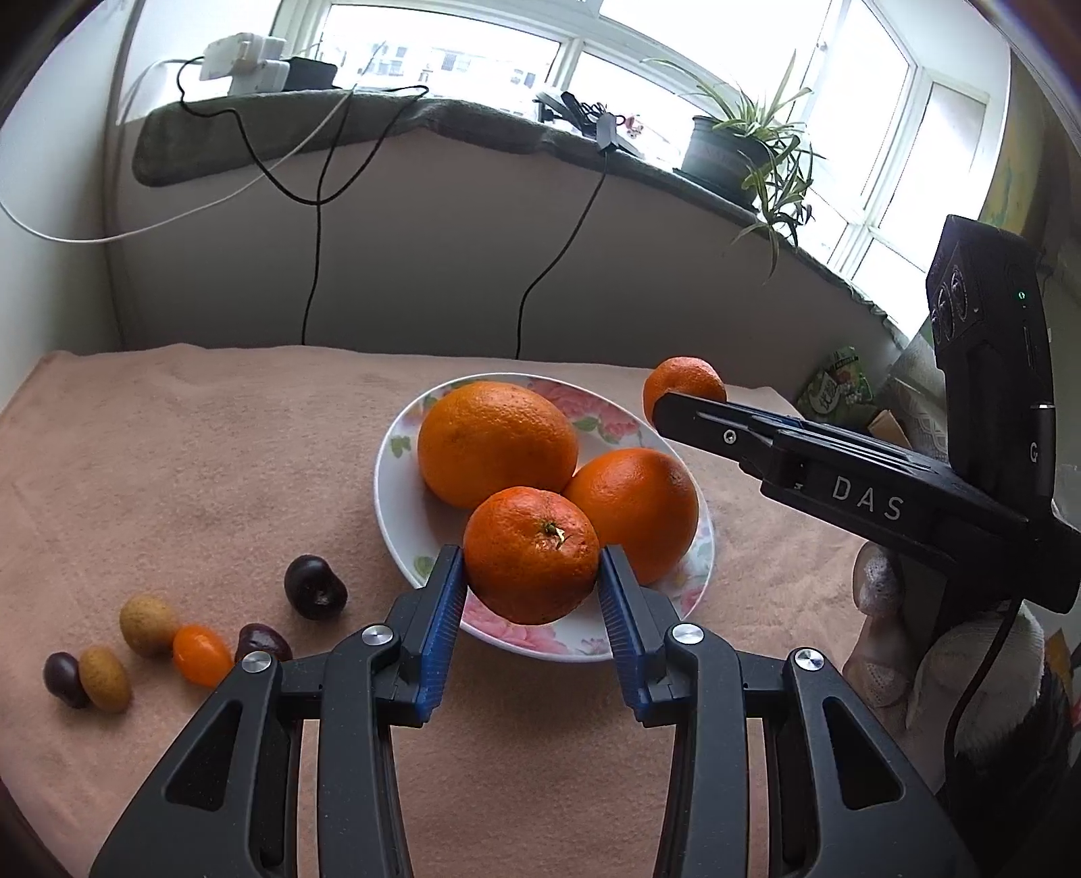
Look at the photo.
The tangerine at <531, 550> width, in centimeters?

about 3.7 cm

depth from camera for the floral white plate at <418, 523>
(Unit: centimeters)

about 17.6 cm

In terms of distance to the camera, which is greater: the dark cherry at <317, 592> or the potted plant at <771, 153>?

the potted plant

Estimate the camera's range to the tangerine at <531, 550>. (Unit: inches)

about 4.0 in

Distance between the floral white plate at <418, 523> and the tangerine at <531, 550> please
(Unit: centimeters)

about 8.9 cm

